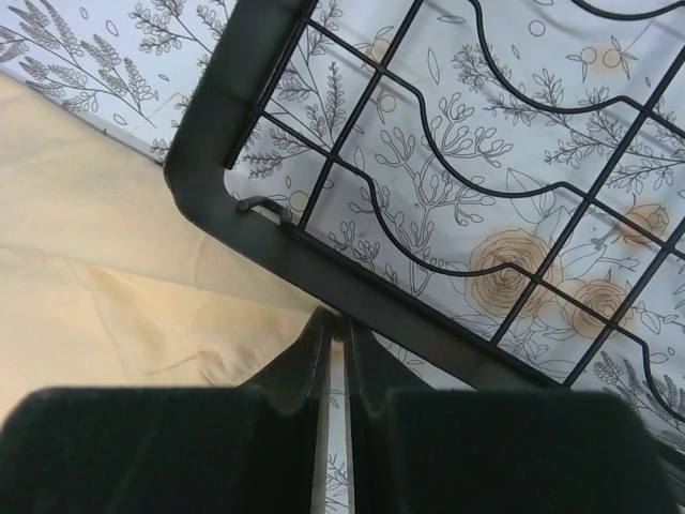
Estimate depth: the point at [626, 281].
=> 176 millimeters.
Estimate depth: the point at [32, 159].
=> 187 millimeters.
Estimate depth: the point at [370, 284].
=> 181 millimeters.
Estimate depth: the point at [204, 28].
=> 172 millimeters.
